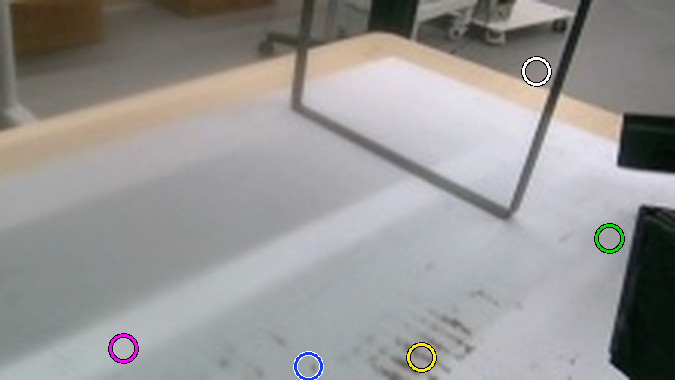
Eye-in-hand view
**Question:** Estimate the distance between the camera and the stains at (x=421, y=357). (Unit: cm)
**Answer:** It's about 33.1 centimetres away.

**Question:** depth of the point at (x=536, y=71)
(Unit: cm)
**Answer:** 266.2 centimetres, roughly.

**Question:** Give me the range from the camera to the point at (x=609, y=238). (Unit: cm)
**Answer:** 45.7 centimetres.

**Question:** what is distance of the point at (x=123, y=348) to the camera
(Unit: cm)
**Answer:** Estimated at 29.6 centimetres.

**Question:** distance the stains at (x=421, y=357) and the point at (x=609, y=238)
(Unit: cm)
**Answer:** Just about 18.8 centimetres.

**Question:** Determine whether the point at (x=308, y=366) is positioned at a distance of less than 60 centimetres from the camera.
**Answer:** yep

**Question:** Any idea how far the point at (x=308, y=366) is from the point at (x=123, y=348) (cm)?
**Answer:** The distance is about 8.7 centimetres.

